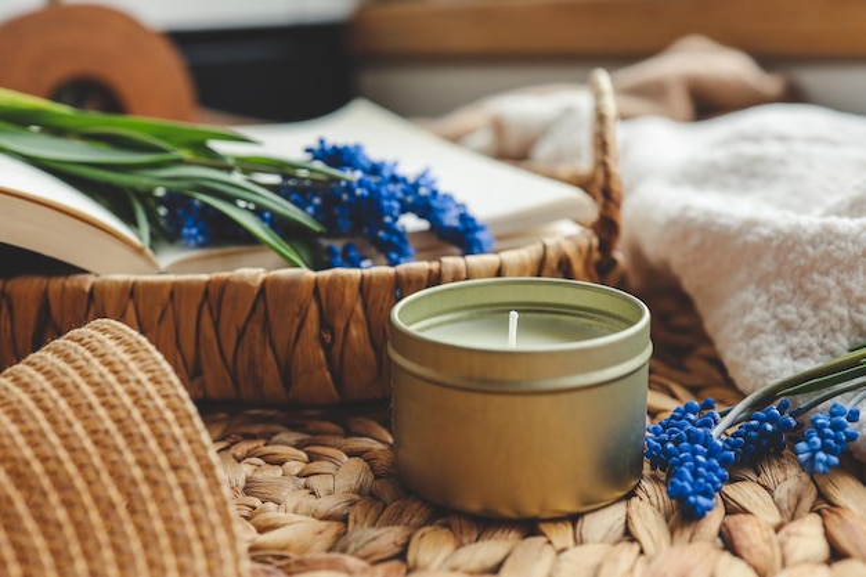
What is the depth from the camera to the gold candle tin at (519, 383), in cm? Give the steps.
Edges: (391, 393), (647, 393)
True size across the line of sight ≈ 10.6 cm
Size in the image = 647 - 391 = 256 px
Focal length ≈ 900 px
Depth = focal length × true size / size in the image = 900 × 10.6 / 256 = 37.3 cm
